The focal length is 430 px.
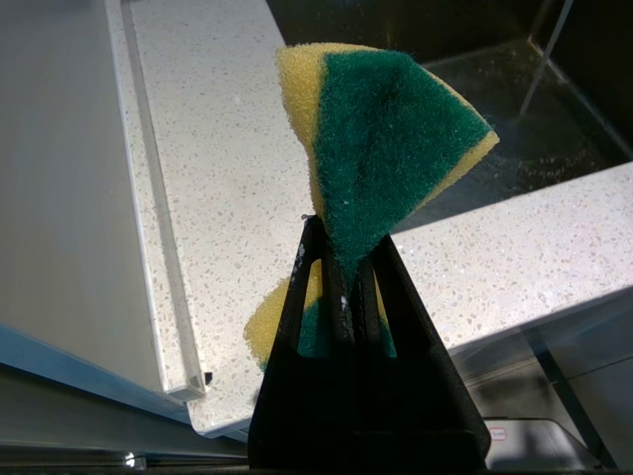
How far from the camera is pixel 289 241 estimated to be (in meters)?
0.36

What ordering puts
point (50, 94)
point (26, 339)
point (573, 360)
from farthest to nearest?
point (573, 360), point (50, 94), point (26, 339)

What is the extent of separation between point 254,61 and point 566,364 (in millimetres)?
934

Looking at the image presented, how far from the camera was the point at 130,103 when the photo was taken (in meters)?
0.36

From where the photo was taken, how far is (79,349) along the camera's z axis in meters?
0.17

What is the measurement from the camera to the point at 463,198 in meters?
0.63

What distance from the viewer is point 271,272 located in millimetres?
342

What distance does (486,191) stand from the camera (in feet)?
2.08

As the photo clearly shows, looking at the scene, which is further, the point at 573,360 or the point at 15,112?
the point at 573,360

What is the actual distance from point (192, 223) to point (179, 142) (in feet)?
0.29

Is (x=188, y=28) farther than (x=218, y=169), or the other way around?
(x=188, y=28)

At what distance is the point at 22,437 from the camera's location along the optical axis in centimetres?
17.6

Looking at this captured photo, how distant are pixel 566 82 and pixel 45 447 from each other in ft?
2.73

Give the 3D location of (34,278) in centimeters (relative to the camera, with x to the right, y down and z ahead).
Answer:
(-10.2, 1.5, 15.0)

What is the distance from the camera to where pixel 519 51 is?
2.513 ft

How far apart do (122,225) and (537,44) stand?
0.79 meters

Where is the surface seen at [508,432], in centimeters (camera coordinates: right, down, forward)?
(38.1, 39.0, 85.3)
